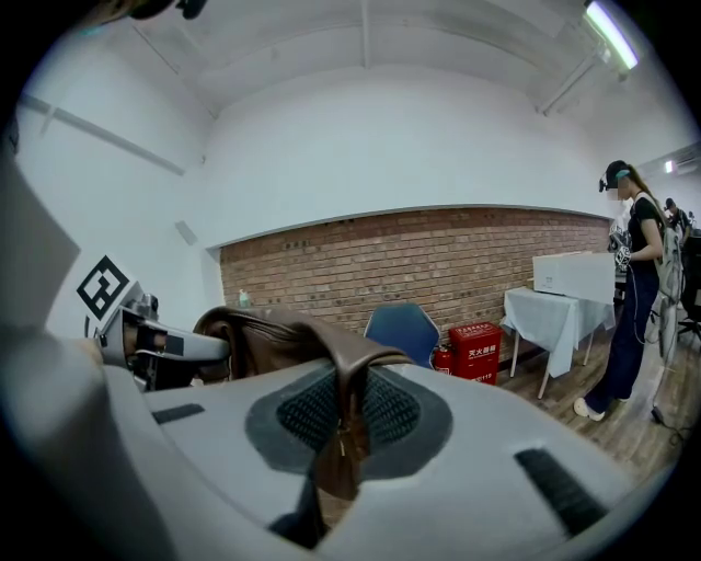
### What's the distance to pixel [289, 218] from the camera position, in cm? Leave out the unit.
106.9

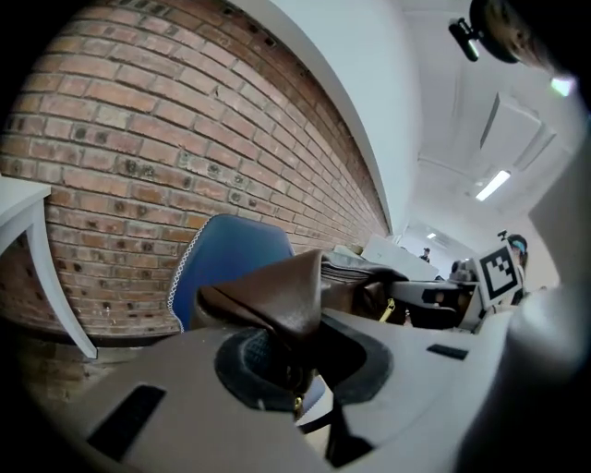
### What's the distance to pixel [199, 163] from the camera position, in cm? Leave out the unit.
34.5

